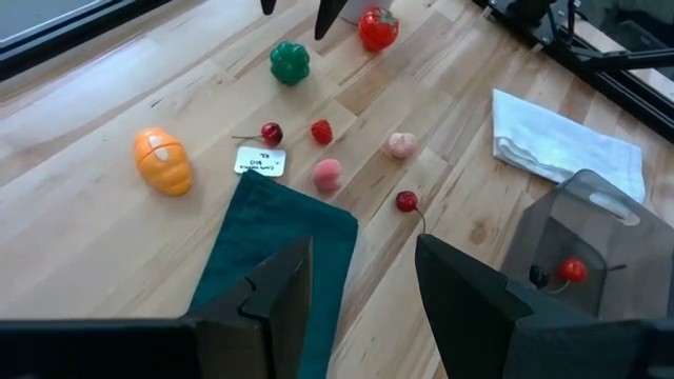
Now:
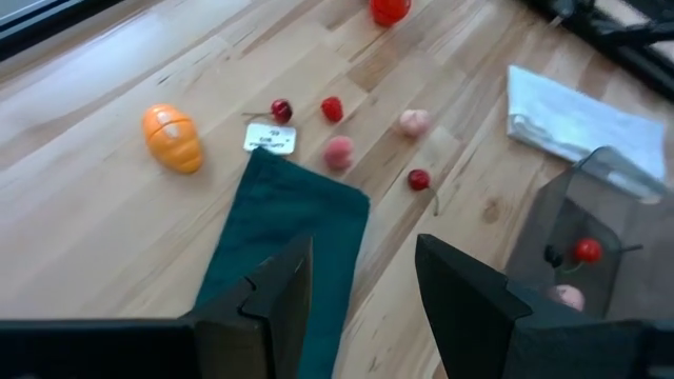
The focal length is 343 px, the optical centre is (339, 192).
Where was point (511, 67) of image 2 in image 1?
[495, 91]
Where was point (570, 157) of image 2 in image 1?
[554, 178]
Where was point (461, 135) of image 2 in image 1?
[448, 157]
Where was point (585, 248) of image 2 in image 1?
[570, 268]
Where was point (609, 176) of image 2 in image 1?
[591, 197]
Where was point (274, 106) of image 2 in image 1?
[264, 130]
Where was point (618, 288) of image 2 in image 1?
[604, 308]
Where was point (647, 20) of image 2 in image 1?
[621, 48]
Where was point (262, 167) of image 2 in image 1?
[252, 190]
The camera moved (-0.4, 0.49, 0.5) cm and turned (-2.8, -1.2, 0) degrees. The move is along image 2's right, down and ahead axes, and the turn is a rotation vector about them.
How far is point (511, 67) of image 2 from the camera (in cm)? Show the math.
Match in image 1: (495, 91)
Lens distortion: small
With the camera's turn undone = (495, 91) rotated by (2.8, 1.2, 0) degrees = (506, 71)
Parallax in x = 506 - 511 = -5 px, too small to triangulate
Depth by eye ~ 48.8 cm
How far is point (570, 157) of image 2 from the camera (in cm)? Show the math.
Match in image 1: (554, 178)
Lens distortion: small
With the camera's turn undone = (554, 178) rotated by (2.8, 1.2, 0) degrees = (565, 161)
Parallax in x = 565 - 570 = -5 px, too small to triangulate
Depth by eye ~ 44.3 cm
